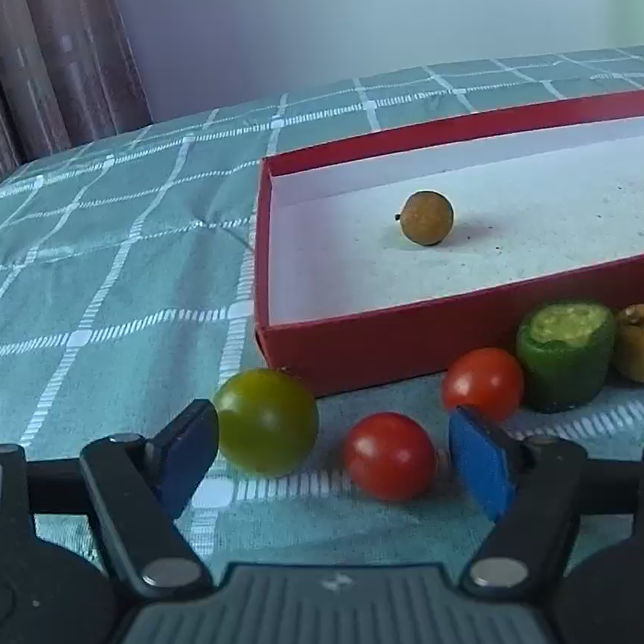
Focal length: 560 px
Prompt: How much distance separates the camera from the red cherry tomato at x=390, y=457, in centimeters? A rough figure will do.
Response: 15

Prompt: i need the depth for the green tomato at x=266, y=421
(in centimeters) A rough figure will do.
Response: 16

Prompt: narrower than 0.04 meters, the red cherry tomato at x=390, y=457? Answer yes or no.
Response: yes

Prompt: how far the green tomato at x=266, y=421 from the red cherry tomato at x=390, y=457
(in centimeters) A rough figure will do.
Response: 4

